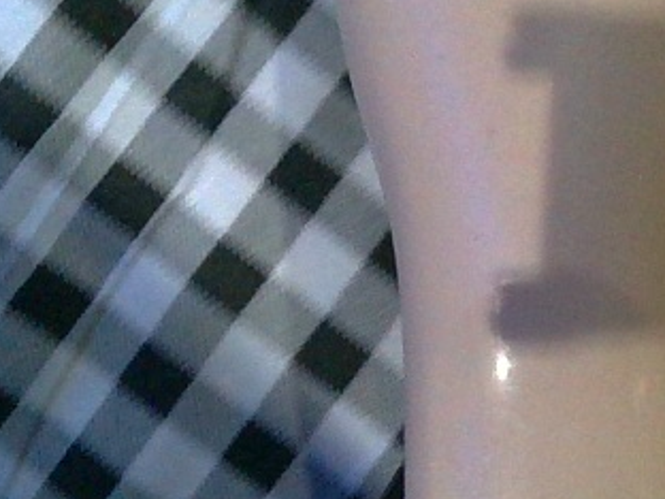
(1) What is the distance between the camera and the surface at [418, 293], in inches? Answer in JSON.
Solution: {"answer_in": 2.8}
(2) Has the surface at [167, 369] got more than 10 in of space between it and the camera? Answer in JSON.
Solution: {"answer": false}
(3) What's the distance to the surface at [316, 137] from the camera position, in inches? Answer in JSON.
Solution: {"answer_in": 5.4}
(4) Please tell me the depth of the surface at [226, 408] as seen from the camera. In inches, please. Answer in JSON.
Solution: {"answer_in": 5.4}
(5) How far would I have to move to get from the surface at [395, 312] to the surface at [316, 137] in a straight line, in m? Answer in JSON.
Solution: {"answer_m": 0.031}
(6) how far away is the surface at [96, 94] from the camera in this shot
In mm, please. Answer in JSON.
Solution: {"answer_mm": 140}
